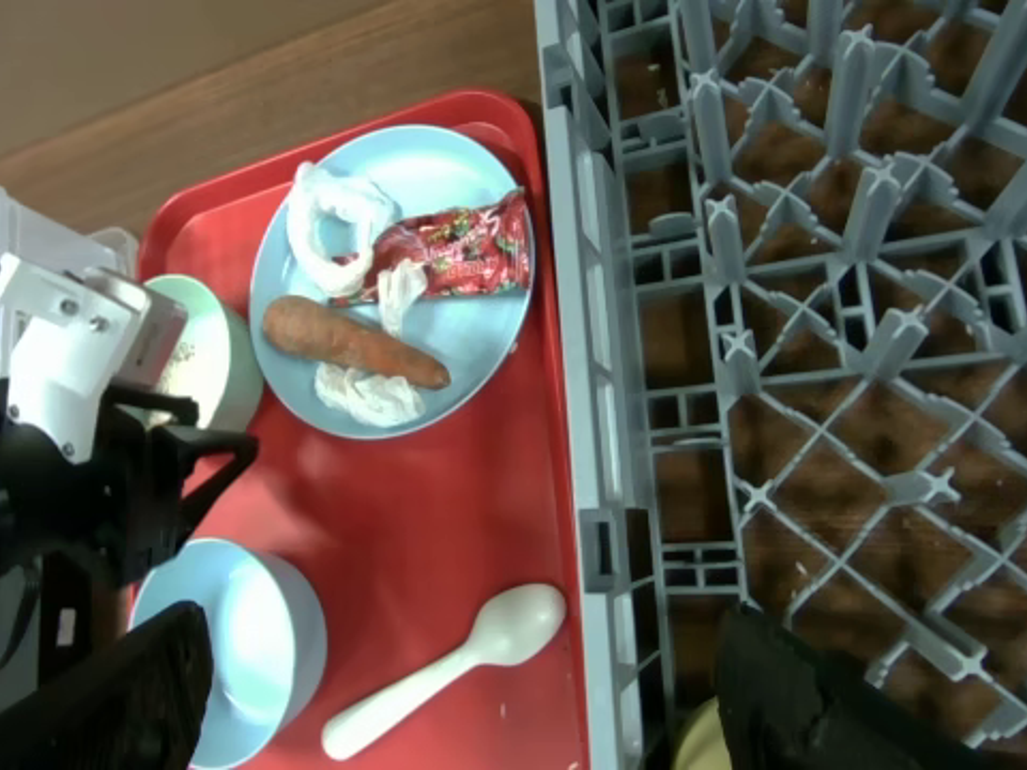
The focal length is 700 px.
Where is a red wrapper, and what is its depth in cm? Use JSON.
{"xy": [471, 242], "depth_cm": 36.6}
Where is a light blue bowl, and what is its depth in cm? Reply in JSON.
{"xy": [257, 597], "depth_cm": 39.6}
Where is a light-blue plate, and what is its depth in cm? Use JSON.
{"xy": [433, 170], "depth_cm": 40.4}
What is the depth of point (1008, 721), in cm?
25.5
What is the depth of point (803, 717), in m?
0.072
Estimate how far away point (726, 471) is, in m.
0.309
